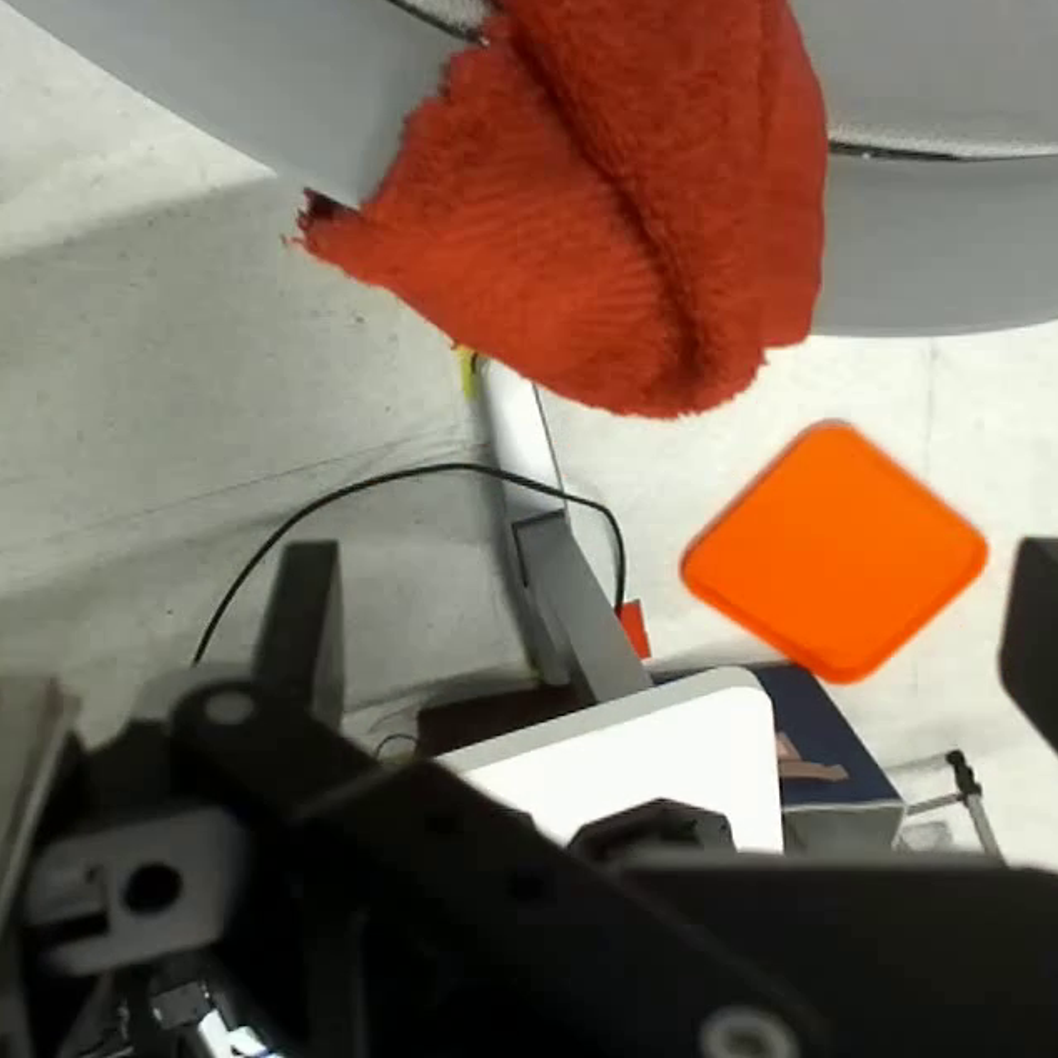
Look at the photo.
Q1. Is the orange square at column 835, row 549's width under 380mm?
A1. Yep.

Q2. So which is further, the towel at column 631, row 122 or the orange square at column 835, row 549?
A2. The orange square is farther.

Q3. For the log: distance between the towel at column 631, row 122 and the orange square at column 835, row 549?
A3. roughly 1.464m

